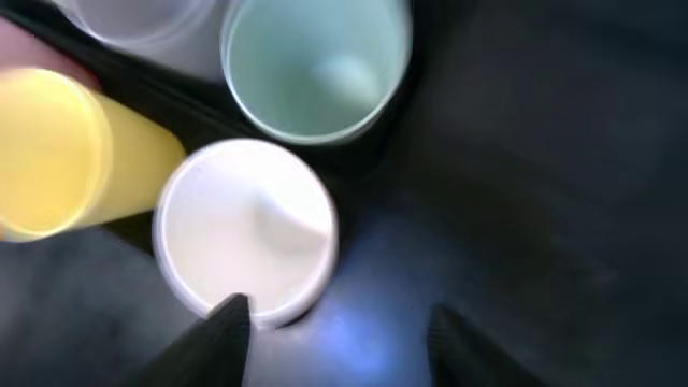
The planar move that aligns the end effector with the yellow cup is 5.0 in left and 0.5 in up.
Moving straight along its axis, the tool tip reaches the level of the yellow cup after 2.8 in.
